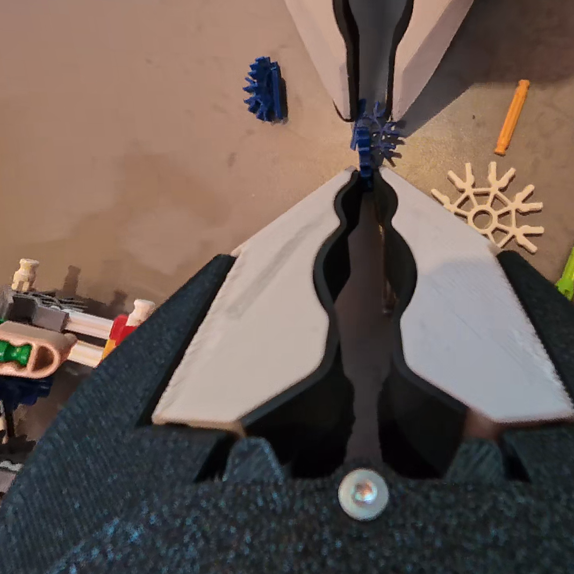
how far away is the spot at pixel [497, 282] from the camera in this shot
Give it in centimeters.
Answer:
8.1
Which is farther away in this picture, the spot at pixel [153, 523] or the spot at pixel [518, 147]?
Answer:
spot at pixel [518, 147]
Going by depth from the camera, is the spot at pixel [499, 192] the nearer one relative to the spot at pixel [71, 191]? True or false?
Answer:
True.
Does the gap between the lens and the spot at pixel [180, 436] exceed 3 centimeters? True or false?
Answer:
True.
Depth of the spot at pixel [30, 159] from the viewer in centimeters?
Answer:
19.8
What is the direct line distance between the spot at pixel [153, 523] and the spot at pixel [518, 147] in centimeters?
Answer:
13.5
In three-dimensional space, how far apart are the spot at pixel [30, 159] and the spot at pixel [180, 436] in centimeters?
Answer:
17.3
